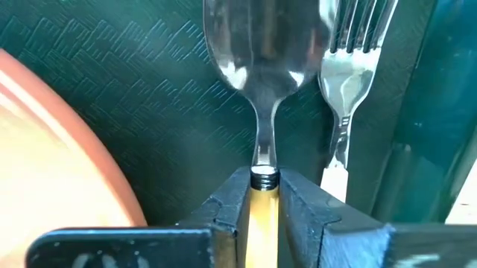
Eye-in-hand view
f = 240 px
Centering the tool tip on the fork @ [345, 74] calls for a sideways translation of 0.03 m to the right.
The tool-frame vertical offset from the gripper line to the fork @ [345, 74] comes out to 0.04 m up.
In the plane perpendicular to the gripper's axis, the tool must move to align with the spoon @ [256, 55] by 0.01 m to the left and 0.05 m up.
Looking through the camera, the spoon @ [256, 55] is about 0.08 m away.
